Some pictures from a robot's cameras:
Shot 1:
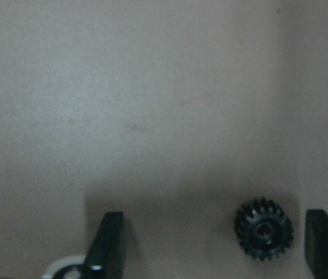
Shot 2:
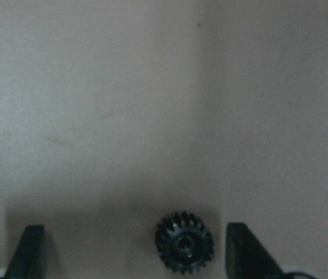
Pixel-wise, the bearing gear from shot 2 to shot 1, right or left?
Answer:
right
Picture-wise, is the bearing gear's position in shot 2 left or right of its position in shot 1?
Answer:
left
